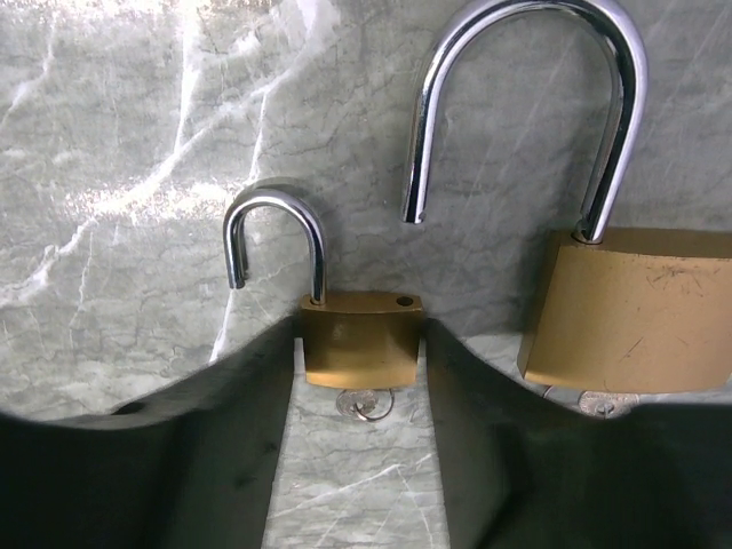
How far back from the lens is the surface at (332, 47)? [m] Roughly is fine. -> 0.11
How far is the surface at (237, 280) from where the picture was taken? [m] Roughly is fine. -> 0.14
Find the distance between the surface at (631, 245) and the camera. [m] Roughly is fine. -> 0.12
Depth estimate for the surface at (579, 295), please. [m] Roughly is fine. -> 0.13
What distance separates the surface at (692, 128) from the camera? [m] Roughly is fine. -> 0.12
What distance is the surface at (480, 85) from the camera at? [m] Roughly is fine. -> 0.11
